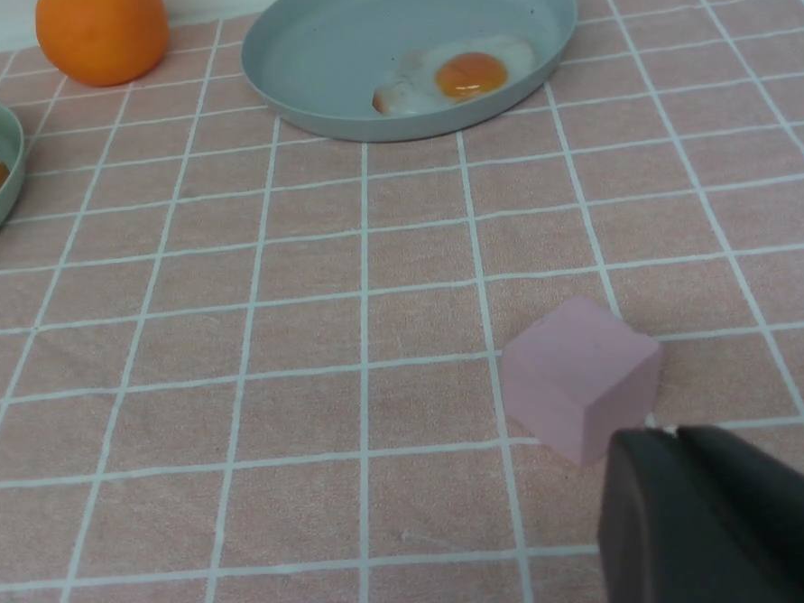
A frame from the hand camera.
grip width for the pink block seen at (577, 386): 4.9 centimetres
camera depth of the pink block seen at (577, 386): 24.5 centimetres
